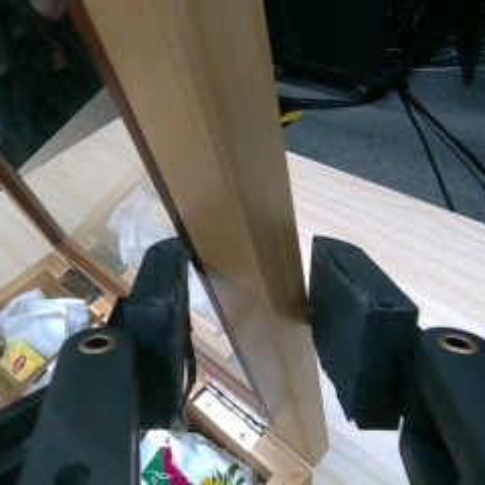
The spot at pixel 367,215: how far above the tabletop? 0.0 cm
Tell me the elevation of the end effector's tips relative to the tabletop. 20.6 cm
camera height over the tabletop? 29.1 cm
